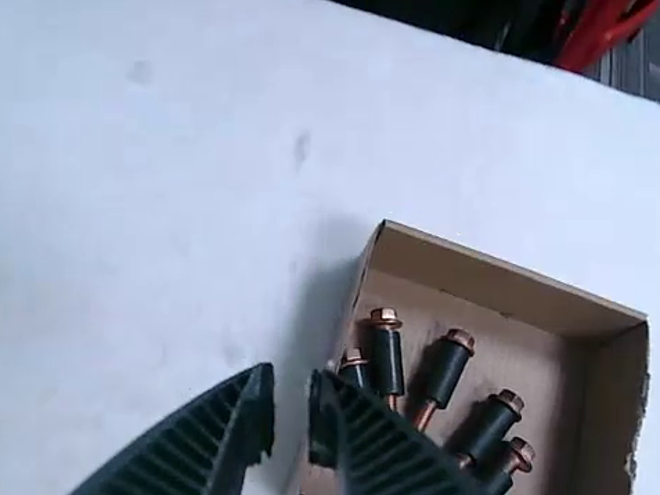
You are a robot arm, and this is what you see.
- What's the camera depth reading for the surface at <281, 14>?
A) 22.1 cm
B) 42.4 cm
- B)
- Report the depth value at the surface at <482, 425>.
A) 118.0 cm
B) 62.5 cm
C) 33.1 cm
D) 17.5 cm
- C)
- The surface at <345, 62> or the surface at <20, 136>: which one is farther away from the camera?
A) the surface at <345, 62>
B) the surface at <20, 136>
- A)
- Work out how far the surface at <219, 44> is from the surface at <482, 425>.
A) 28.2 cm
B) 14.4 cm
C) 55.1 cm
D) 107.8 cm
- A)
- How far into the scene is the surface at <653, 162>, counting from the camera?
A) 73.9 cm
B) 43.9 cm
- B)
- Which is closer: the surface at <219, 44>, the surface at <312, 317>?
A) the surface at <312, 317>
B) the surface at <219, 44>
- A)
